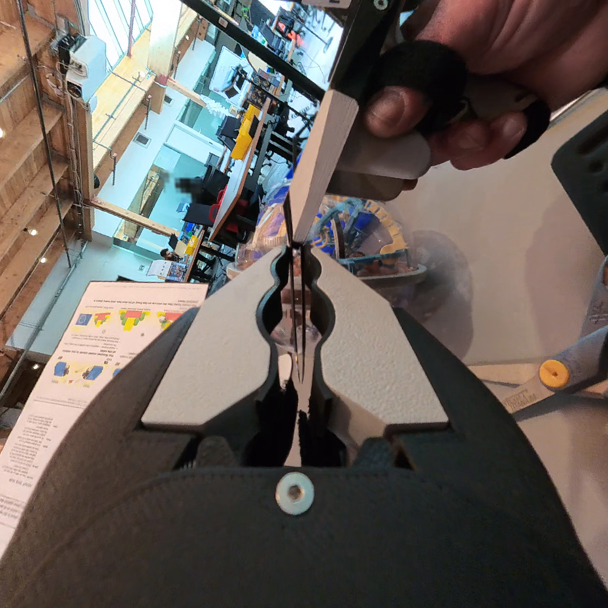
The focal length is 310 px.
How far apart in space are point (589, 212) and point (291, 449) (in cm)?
42.7

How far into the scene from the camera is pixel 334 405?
71 mm

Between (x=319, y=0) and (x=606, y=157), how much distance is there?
0.221 m

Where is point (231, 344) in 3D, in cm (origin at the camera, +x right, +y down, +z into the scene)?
(-1.9, 1.0, 8.2)

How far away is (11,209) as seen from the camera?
477.6 cm

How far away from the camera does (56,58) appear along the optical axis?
3.782 m

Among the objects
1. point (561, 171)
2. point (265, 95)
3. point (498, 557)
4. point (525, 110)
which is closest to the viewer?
point (498, 557)

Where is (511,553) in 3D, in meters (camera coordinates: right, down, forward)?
(0.029, 0.034, 0.047)

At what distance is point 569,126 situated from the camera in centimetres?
26.1

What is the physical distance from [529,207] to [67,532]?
1.130 ft

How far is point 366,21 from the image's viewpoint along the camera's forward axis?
0.114 metres

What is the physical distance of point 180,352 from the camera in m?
0.080

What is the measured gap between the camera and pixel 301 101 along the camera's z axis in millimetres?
3852

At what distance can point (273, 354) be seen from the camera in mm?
80

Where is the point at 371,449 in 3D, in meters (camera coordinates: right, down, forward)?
(0.013, 0.027, 0.061)

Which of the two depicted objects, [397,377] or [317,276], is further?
[317,276]

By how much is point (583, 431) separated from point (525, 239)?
15.0cm

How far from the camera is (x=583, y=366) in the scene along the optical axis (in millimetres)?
187

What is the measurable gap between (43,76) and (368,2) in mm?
6166

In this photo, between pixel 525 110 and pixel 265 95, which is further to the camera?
pixel 265 95

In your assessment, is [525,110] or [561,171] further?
[561,171]

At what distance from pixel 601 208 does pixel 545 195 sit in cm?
6.1

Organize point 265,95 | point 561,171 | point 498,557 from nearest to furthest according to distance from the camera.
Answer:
point 498,557 → point 561,171 → point 265,95
